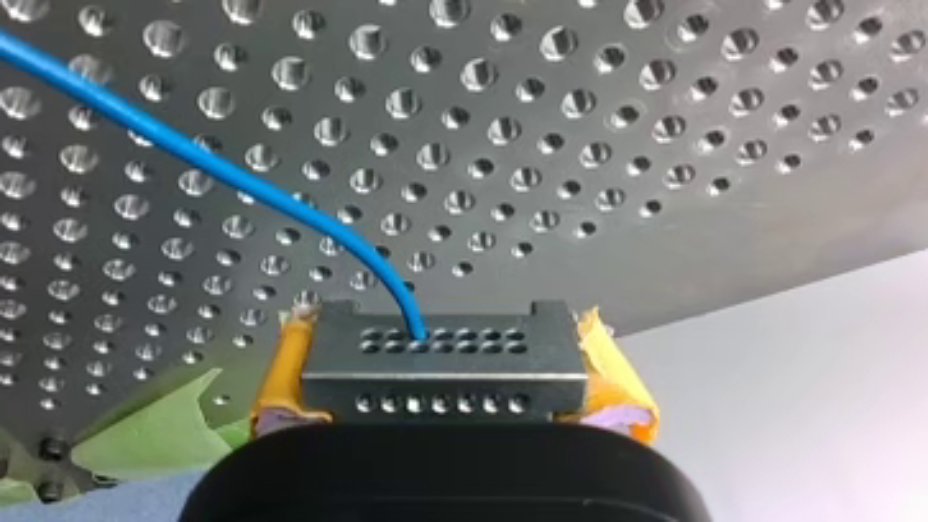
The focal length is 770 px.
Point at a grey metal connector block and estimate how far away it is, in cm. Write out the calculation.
Location: (446, 379)
Endpoints: (308, 362), (581, 362)
Span in pixels = 581 − 308 = 273 px
Physical span ≈ 4.0 cm
Depth = focal length × physical span / span in pixels = 770 × 4.0 / 273 = 11.3 cm
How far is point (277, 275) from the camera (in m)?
0.239
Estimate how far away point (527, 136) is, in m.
0.205
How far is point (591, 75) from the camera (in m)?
0.191
